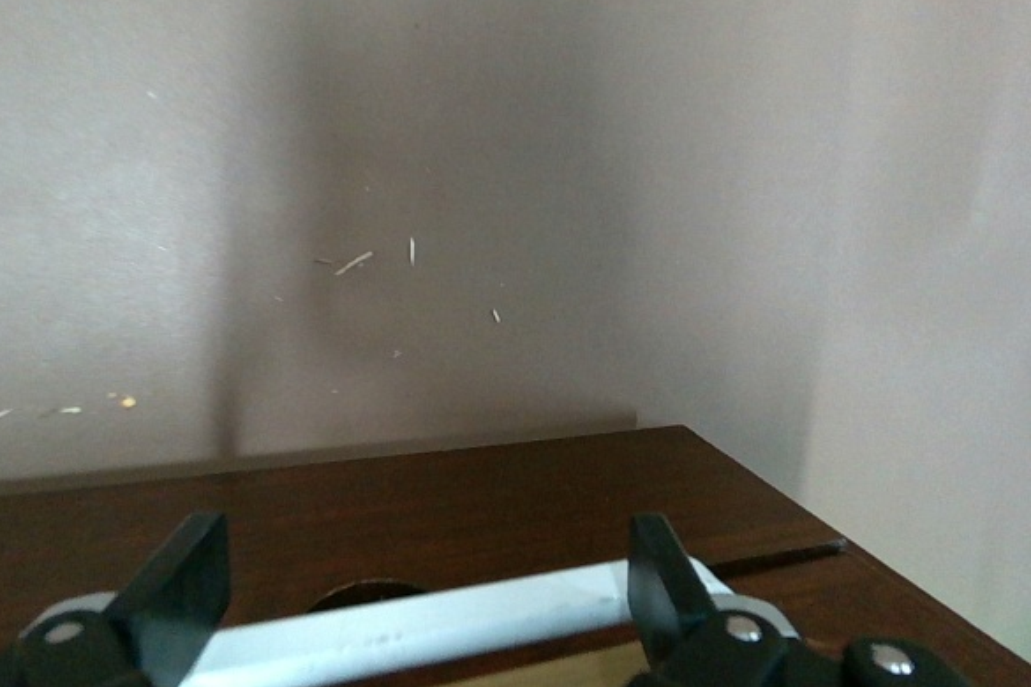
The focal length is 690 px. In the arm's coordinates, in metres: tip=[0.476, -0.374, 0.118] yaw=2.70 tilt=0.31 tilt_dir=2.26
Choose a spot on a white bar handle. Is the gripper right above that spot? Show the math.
White bar handle: at (416, 629)
Spot straight below the gripper: (362, 361)
Gap right in the picture ≈ -0.009 m (measured parallel to the ground, though from here the point appears right of the landing spot)
Gap up in the picture ≈ -0.007 m
Picture right, in the arm's axes = (cos(yaw), sin(yaw)) = (cos(2.70), sin(2.70)) = (-0.904, 0.427)
Picture up, in the arm's axes = (-sin(yaw), cos(yaw)) = (-0.427, -0.904)
Move = gap right × picture right + gap up × picture up = -0.009 × (-0.904, 0.427) + (-0.007) × (-0.427, -0.904) = (0.011, 0.002) m
Target = tip + move = (0.476, -0.374) + (0.011, 0.002) = (0.487, -0.372) m
Distance to move = √(0.011² + 0.002²) = 0.011 m
Lined up (within 0.02 m)? 0.011 < 0.02, so yes
